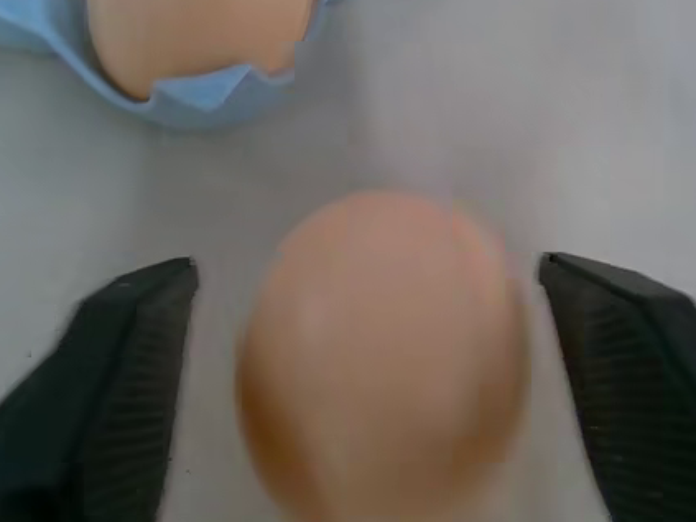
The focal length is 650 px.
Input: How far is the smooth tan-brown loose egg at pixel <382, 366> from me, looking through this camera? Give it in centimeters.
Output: 8.0 centimetres.
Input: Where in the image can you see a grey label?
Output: Not found.
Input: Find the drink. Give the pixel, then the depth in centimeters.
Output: Not in frame.
